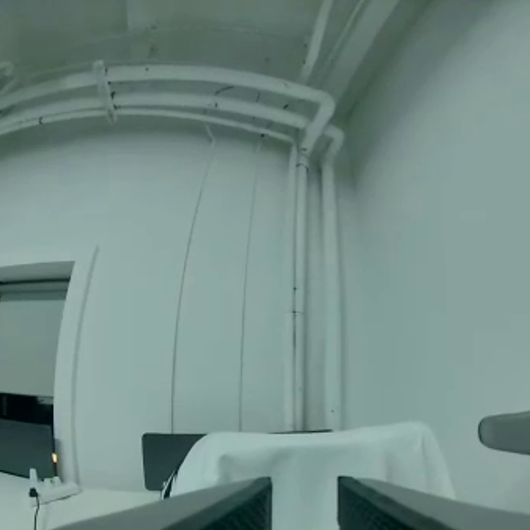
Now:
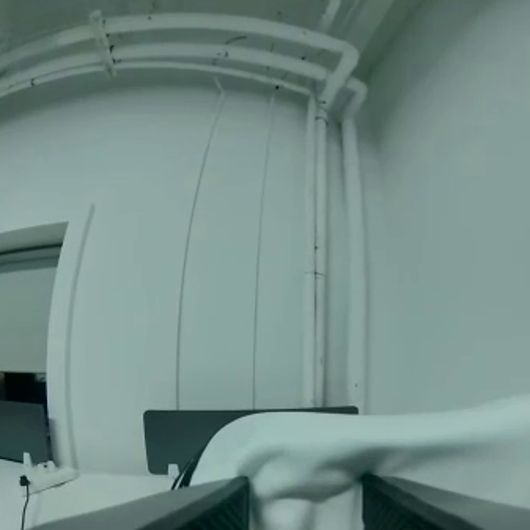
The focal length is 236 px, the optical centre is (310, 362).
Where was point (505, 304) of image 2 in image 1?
[461, 335]
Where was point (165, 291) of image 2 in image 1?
[162, 328]
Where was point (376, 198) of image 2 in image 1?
[352, 238]
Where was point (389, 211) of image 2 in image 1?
[364, 249]
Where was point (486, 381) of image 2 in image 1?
[447, 404]
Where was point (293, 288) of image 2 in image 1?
[275, 324]
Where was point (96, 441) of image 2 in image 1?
[98, 460]
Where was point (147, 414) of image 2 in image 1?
[145, 436]
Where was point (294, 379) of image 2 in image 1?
[276, 407]
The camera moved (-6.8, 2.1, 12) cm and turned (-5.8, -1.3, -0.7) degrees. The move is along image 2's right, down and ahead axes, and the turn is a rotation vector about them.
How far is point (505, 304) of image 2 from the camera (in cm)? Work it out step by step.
Match in image 1: (461, 335)
Lens distortion: too large to triangulate
Estimated depth ≈ 63.8 cm
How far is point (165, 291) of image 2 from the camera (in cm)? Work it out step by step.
Match in image 1: (162, 328)
Lens distortion: too large to triangulate
Estimated depth ≈ 82.7 cm
